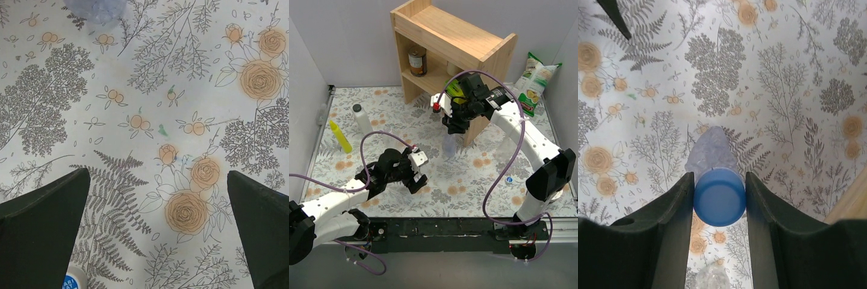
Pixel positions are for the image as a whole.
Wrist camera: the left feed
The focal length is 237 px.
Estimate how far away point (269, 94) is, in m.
0.229
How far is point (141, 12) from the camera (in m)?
0.244
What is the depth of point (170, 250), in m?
0.216
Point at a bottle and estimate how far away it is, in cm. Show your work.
Position in the image: (95, 9)
Opposite edges: (71, 12), (123, 12)
Size in pixels = 123 - 71 = 52 px
Real size ≈ 5.5 cm
Distance = focal length * real size / size in pixels = 237 * 5.5 / 52 = 25.1 cm
